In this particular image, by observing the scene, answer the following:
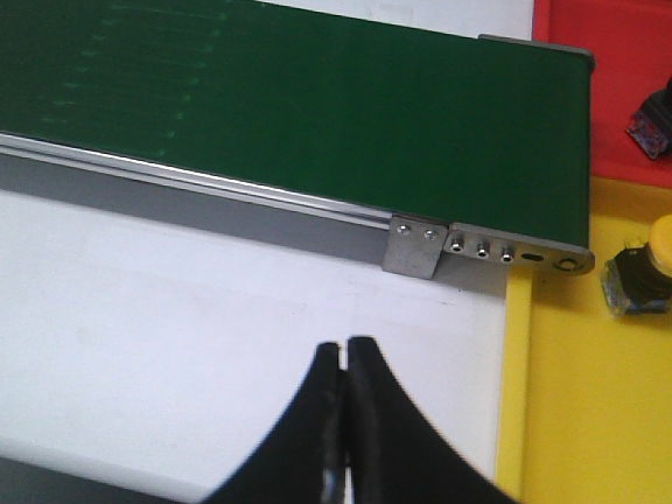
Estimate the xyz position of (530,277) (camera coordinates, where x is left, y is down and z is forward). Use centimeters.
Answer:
(-11.8, 1.5, 35.0)

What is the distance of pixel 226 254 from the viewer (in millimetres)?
387

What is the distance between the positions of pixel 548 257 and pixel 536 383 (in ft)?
0.264

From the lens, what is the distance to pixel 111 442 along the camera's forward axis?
13.05 inches

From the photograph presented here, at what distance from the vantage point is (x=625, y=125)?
441mm

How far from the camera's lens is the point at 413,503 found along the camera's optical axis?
0.210 ft

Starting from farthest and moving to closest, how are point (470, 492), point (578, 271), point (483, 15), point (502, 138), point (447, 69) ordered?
point (483, 15), point (447, 69), point (502, 138), point (578, 271), point (470, 492)

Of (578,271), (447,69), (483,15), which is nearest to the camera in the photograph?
(578,271)

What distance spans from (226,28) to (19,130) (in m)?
0.145

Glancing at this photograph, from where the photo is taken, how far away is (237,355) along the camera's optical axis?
35.6 cm

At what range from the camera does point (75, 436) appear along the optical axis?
332 mm

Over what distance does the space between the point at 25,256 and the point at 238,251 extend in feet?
0.457

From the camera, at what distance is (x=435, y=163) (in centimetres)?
33.9

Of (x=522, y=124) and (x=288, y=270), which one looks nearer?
(x=522, y=124)

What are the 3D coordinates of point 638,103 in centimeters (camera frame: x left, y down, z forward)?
(-23.9, -11.8, 45.2)

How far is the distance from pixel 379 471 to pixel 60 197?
0.394 m

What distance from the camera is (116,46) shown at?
37.7cm

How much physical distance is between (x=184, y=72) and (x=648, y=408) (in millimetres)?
349

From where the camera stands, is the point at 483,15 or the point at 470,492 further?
the point at 483,15

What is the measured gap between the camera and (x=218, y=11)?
393 millimetres

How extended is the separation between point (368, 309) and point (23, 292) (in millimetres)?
220

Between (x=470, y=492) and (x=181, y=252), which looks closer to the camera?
(x=470, y=492)

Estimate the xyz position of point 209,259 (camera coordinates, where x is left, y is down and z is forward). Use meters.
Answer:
(0.085, 0.005, 0.386)
